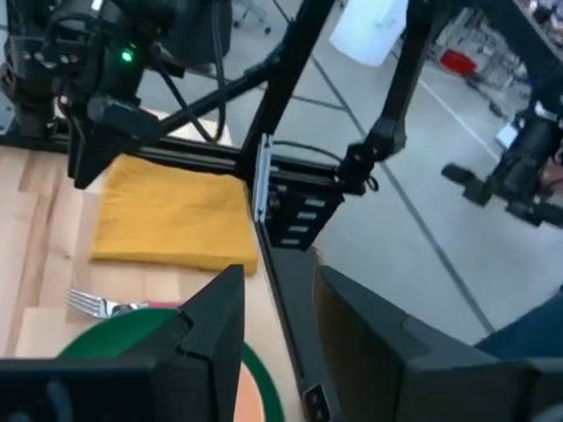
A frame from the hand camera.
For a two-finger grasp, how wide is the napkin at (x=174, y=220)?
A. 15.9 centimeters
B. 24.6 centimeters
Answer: B.
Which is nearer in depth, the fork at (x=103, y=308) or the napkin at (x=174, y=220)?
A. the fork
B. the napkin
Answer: A.
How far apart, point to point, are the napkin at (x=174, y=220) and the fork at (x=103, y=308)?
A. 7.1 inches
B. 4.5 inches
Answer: A.
